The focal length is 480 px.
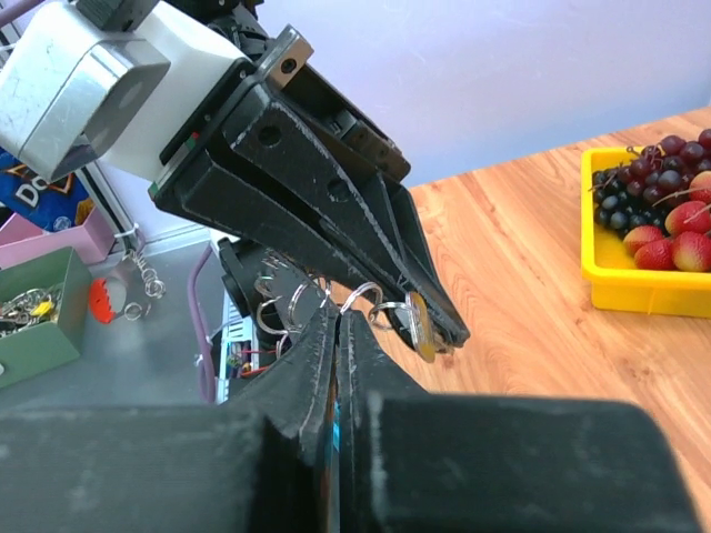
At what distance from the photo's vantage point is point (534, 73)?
0.734 m

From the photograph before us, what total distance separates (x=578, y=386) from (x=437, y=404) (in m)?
0.465

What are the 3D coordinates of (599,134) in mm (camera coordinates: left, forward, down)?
(-410, 813, -222)

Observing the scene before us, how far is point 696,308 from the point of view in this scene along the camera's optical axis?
46.4cm

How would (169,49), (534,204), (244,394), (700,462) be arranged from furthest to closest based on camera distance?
1. (534,204)
2. (700,462)
3. (169,49)
4. (244,394)

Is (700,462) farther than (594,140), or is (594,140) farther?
(594,140)

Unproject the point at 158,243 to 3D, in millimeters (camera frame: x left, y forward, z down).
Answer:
(327, 777, -38)

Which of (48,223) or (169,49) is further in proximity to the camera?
(48,223)

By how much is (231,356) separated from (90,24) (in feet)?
1.562

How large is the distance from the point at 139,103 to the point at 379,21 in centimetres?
58.9

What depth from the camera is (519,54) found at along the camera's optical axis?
28.07 inches

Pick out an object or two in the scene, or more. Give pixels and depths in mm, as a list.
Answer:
- pink box (49, 239): 724 mm

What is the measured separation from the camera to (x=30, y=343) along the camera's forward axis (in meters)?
0.565

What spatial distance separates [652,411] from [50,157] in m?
0.467

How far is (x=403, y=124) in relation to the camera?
74.6 cm

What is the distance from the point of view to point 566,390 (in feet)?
1.454

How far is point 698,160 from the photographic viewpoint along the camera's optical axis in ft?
1.699

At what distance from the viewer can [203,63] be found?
15.2cm
